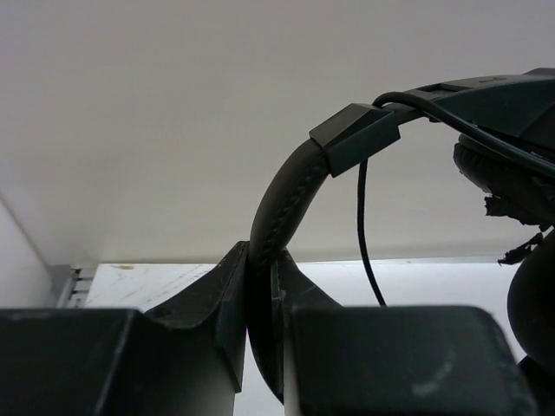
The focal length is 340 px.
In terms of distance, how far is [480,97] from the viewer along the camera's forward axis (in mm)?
102

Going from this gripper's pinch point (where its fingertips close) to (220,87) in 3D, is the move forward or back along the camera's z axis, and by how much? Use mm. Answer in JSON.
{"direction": "forward", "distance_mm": 302}

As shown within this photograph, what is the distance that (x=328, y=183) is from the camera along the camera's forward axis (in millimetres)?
591

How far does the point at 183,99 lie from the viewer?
0.458m

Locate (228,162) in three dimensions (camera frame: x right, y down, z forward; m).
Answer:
(-0.081, -0.080, 0.540)

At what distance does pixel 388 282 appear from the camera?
0.713m

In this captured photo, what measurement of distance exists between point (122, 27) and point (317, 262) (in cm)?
54.6

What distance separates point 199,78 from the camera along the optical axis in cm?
44.0

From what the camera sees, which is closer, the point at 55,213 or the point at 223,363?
the point at 223,363

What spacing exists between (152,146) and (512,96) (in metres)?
0.486

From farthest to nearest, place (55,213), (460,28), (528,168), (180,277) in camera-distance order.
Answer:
(180,277)
(55,213)
(460,28)
(528,168)

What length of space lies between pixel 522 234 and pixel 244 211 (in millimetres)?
630

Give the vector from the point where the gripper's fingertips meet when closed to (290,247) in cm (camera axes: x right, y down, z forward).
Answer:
(2.8, 5.6, 56.7)

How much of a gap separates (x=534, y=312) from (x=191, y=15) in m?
0.425

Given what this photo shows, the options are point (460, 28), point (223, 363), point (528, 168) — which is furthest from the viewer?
point (460, 28)

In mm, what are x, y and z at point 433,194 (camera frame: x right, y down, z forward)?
(289, -35, 635)

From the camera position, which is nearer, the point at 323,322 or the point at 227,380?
the point at 323,322

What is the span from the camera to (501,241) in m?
0.770

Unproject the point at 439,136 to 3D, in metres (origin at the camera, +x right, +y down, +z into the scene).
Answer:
(0.254, -0.122, 0.537)

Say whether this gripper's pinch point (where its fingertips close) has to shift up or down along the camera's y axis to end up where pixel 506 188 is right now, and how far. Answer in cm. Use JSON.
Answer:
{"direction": "up", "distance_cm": 2.4}

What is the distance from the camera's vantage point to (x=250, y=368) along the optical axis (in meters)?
0.573

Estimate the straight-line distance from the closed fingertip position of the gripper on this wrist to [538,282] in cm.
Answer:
12.5

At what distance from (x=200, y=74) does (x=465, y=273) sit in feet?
2.211

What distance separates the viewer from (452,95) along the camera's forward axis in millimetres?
101

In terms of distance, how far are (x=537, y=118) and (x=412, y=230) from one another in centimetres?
64.2

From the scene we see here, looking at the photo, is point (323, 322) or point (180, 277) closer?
point (323, 322)

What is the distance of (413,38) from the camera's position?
427mm
